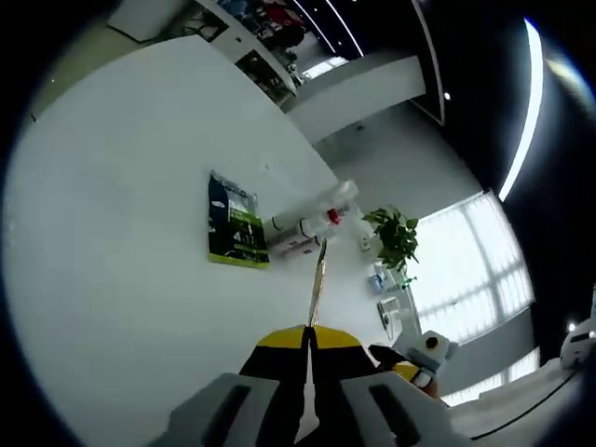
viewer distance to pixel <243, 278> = 27 cm
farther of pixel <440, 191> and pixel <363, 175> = pixel <363, 175>
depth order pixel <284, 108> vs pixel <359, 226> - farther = pixel <284, 108>
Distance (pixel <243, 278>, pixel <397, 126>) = 364 cm
